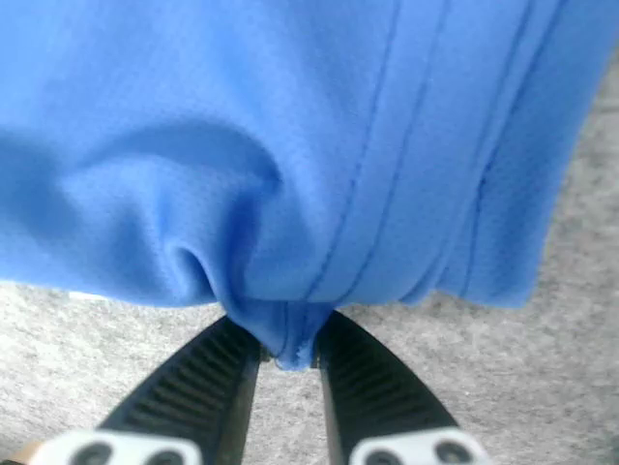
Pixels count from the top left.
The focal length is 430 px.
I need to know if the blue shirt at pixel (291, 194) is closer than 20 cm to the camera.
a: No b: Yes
b
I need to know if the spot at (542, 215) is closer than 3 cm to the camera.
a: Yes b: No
b
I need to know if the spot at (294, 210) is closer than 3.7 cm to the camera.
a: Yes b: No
b
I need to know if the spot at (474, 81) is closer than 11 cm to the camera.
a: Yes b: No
a
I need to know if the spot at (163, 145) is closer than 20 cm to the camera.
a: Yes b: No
a
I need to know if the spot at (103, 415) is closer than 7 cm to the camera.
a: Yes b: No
b
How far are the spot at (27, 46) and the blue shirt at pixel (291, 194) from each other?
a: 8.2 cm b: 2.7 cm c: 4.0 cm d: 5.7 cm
d
